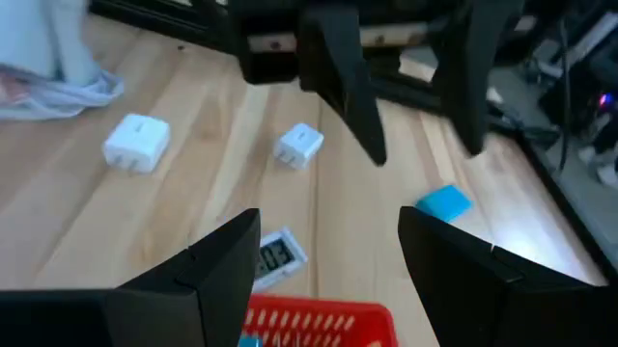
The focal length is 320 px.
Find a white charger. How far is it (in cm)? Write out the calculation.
Position in the image: (138, 140)
Edges: (128, 169), (143, 115)
Apparent size = √((143 - 128)² + (169 - 115)²) = 56 px
True size ≈ 5.1 cm
Distance = focal length × true size / apparent size = 320 × 5.1 / 56 = 29.1 cm
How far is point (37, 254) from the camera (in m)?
0.211
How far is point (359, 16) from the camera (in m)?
0.166
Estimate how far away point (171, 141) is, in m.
0.313
